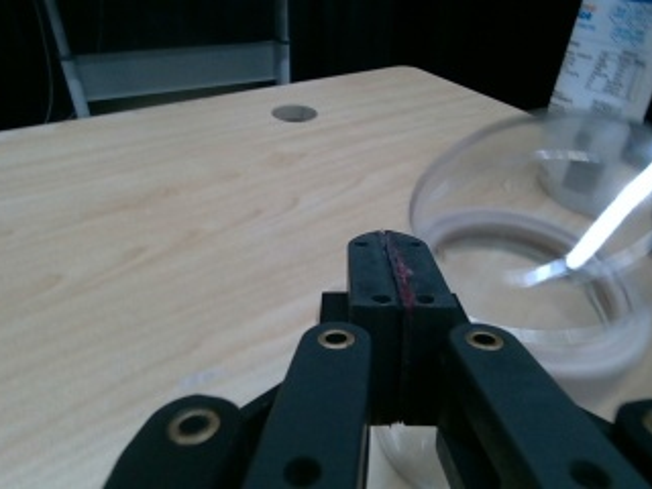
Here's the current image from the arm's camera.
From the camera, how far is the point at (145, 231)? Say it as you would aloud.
Thirty-one centimetres.
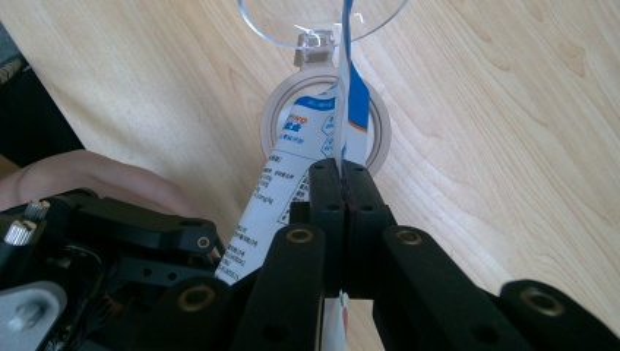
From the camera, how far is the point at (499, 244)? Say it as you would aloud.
Twenty-nine centimetres.
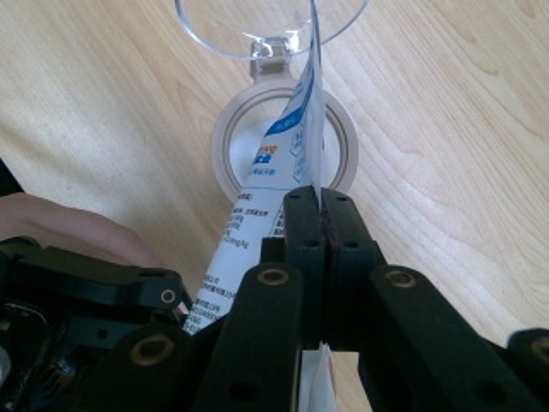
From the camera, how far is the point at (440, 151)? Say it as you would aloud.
Thirty centimetres.
